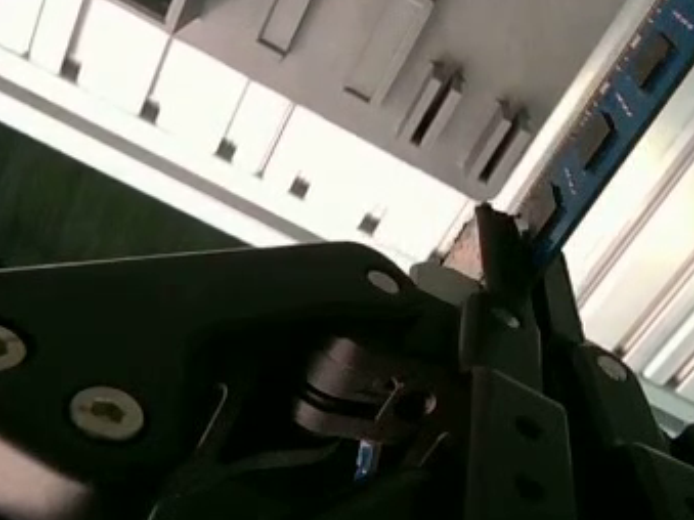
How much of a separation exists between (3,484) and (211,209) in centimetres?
36.3

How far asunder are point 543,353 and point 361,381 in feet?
0.129

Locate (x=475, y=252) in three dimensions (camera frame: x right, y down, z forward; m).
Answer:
(0.024, -0.001, 0.151)

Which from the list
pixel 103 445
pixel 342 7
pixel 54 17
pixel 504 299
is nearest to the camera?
pixel 103 445

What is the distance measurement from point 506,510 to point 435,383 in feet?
0.116

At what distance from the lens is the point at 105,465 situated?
72mm

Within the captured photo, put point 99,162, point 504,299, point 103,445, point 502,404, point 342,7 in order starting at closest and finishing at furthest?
point 103,445 < point 502,404 < point 504,299 < point 342,7 < point 99,162

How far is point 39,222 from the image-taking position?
137.6 cm

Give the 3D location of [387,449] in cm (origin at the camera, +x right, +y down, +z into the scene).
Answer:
(0.6, 2.7, 11.4)

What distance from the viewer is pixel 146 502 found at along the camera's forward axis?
0.074 metres

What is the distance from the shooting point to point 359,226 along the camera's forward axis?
16.89 inches

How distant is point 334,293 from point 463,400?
0.023 metres

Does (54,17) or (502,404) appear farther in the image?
(54,17)

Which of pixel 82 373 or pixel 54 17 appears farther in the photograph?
pixel 54 17

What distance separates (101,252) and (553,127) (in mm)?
1117

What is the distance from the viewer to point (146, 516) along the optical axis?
0.247 feet

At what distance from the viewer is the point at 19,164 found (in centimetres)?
133.3

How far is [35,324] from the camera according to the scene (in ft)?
0.275

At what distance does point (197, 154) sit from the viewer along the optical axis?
1.389 feet

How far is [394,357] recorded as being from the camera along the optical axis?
11.2 cm

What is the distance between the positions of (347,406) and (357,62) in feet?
0.928

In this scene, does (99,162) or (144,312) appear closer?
(144,312)

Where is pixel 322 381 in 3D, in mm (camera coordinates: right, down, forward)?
(-3, 17, 112)
